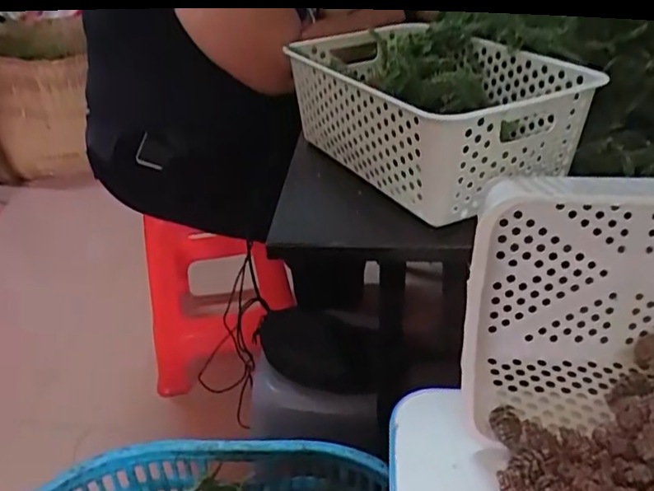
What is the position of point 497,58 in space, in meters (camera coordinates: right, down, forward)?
(0.191, -0.209, 0.655)

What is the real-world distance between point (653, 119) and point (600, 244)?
0.679ft

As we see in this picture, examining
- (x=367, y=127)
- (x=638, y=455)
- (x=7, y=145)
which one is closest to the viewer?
(x=638, y=455)

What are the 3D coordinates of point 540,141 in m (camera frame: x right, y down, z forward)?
(0.194, -0.094, 0.531)

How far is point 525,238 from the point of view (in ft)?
1.665

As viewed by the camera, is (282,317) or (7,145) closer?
(282,317)

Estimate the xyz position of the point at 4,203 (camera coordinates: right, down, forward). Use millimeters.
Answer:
(-1144, -150, 2080)

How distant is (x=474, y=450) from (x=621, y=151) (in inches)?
13.84

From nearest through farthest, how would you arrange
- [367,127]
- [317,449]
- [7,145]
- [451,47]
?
[367,127]
[451,47]
[317,449]
[7,145]

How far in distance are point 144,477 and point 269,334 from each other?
301mm

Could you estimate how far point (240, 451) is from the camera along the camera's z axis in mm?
868

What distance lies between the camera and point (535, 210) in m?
0.497

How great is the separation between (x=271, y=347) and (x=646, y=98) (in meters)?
0.697

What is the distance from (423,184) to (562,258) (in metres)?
0.137

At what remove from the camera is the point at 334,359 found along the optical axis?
1.009 metres

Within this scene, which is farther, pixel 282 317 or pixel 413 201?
pixel 282 317

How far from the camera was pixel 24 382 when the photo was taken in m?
1.600

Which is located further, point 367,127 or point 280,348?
point 280,348

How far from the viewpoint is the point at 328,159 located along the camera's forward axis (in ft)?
2.224

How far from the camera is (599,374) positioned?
52.5 centimetres

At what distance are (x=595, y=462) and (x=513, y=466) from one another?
60mm

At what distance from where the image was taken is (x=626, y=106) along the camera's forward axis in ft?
2.036

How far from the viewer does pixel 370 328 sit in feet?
3.157
